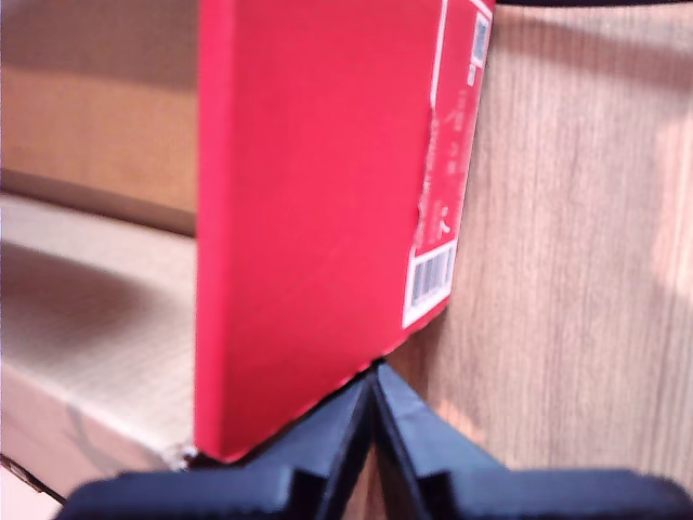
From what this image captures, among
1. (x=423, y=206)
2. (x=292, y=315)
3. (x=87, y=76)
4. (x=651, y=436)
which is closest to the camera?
(x=292, y=315)

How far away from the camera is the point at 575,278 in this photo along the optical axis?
155 millimetres

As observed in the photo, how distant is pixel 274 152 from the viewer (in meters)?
0.07

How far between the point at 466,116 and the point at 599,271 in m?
0.06

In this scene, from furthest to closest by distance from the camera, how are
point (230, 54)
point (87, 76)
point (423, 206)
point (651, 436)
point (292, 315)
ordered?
point (87, 76), point (651, 436), point (423, 206), point (292, 315), point (230, 54)

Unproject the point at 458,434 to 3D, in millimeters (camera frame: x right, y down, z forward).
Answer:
(18, 30, 90)

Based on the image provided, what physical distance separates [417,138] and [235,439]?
0.08 metres

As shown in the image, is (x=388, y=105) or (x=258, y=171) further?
(x=388, y=105)

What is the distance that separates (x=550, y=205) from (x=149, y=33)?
19.1 cm

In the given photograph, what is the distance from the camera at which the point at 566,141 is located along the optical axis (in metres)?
0.15

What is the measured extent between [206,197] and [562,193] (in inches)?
4.79

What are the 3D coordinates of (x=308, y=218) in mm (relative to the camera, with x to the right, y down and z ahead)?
(-9, -9, 83)

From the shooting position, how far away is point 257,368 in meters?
0.08

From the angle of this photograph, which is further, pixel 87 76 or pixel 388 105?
pixel 87 76

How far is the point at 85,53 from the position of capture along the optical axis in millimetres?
248

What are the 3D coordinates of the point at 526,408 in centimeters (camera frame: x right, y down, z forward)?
(5.8, 4.8, 16.9)

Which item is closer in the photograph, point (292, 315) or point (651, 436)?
point (292, 315)

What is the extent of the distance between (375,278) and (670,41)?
0.352 ft

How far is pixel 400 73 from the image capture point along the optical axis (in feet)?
0.33

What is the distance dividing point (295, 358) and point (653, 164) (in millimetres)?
119

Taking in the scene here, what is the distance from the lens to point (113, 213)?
0.26m

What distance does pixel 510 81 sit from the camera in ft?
0.51

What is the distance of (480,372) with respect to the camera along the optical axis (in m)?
0.18
